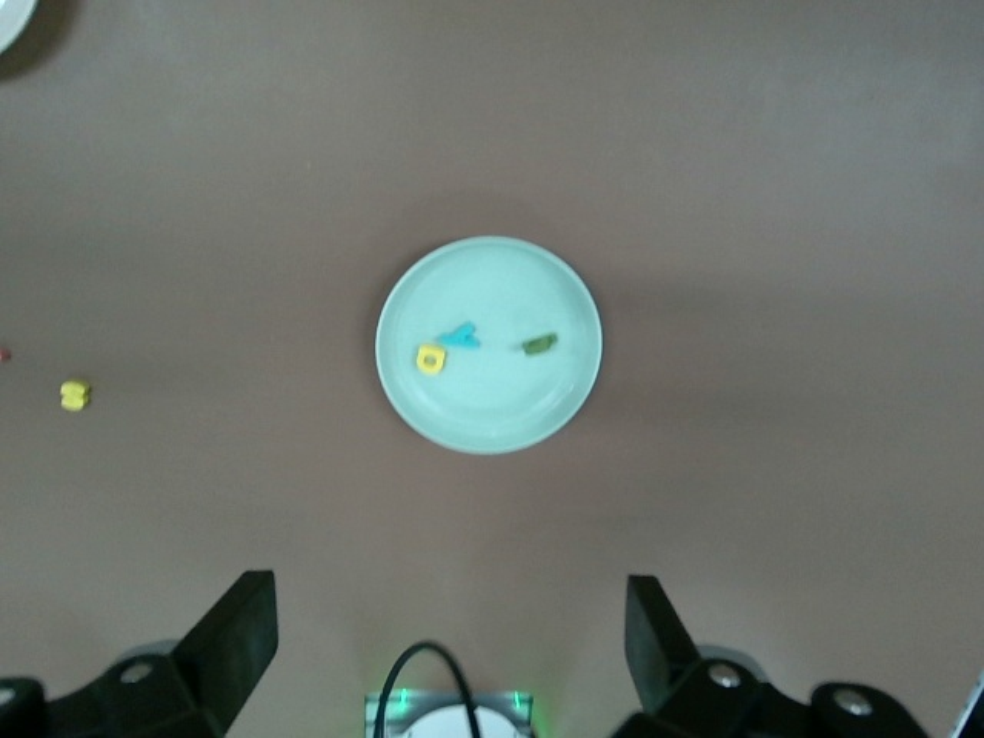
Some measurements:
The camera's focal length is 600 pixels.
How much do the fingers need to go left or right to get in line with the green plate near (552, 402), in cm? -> Roughly 6.8 cm to the right for the green plate near (552, 402).
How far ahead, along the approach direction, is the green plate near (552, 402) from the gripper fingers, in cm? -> Around 39.6 cm forward.
